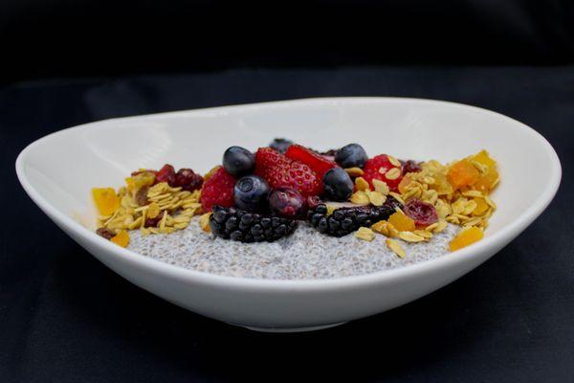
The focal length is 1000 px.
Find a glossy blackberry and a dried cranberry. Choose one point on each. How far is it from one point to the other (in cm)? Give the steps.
Glossy blackberry: pixel (349, 217), depth ≈ 37.4 cm
Dried cranberry: pixel (421, 213), depth ≈ 39.1 cm
Difference across the image ≈ 2.9 cm
Depth difference = 39.1 − 37.4 = 1.7 cm
Total distance = √(difference across the image² + depth difference²) = √(2.9² + 1.7²) = 3.4 cm
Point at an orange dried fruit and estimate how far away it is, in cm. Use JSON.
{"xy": [466, 237], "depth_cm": 37.7}
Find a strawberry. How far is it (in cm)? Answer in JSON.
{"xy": [286, 172], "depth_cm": 39.5}
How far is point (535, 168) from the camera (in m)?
0.41
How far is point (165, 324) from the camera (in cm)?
38.0
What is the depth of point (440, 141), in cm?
46.9
